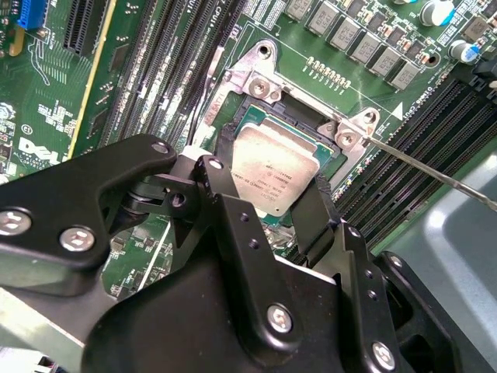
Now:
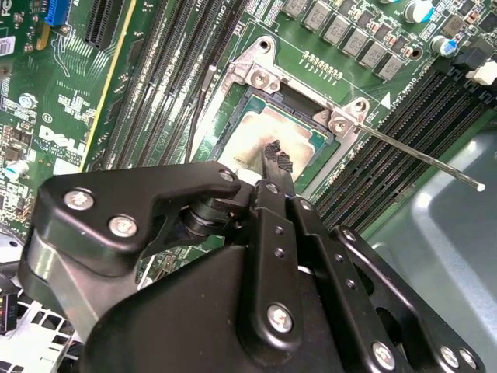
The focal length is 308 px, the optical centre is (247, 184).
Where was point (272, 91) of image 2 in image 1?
[272, 101]
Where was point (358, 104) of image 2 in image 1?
[367, 115]
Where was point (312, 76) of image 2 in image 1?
[317, 84]
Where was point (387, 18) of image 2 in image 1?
[402, 20]
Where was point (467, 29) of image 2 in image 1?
[491, 32]
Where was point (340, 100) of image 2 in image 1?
[348, 111]
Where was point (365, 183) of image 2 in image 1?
[374, 200]
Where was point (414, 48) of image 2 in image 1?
[430, 54]
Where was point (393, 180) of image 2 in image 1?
[404, 197]
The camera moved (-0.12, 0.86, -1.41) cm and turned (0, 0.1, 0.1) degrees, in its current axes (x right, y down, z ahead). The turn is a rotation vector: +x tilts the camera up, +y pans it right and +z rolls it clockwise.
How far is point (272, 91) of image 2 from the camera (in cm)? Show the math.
Match in image 1: (272, 101)
Lens distortion: small
With the camera's turn undone = (272, 101) rotated by (0, -0.1, -0.1) degrees = (271, 101)
Shift in y = 101 - 91 = 10 px
Pixels from centre = 101 - 184 = -83 px
Depth = (focal length · move down - pixels from centre · move ahead) / shift = (308 · 0.86 - (-83) · (-1.41)) / 10 = (264.88 - 117.03) / 10 = 147.85 / 10 = 14.8 cm
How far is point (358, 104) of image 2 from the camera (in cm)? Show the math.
Match in image 1: (367, 115)
Lens distortion: small
With the camera's turn undone = (367, 115) rotated by (0, -0.1, -0.1) degrees = (366, 115)
Shift in y = 115 - 104 = 11 px
Pixels from centre = 115 - 184 = -69 px
Depth = (focal length · move down - pixels from centre · move ahead) / shift = (308 · 0.86 - (-69) · (-1.41)) / 11 = (264.88 - 97.29) / 11 = 167.59 / 11 = 15.2 cm
